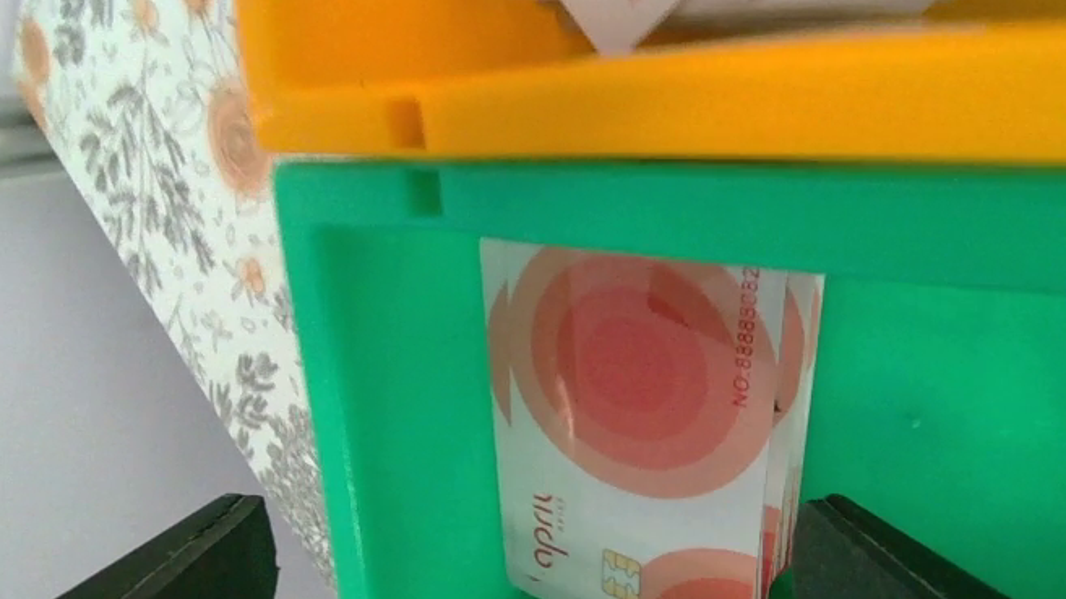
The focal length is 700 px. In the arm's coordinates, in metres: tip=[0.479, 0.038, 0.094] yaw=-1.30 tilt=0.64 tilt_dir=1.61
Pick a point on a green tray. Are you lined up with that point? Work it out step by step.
Green tray: pixel (1008, 416)
Spot straight below the gripper: (671, 411)
Gap right in the picture ~ 0.050 m
Gap up in the picture ~ -0.003 m
Picture right, in the arm's axes = (cos(yaw), sin(yaw)) = (cos(-1.30), sin(-1.30)) = (0.267, -0.964)
Picture up, in the arm's axes = (-sin(yaw), cos(yaw)) = (0.964, 0.267)
Move = gap right * picture right + gap up * picture up = 0.050 * (0.267, -0.964) + (-0.003) * (0.964, 0.267) = (0.010, -0.049) m
New position = tip + move = (0.479, 0.038) + (0.010, -0.049) = (0.489, -0.011) m
Distance to move = sqrt(0.010**2 + (-0.049)**2) = 0.050 m
Lined up (within 0.02 m)? 0.050 >= 0.02, so no
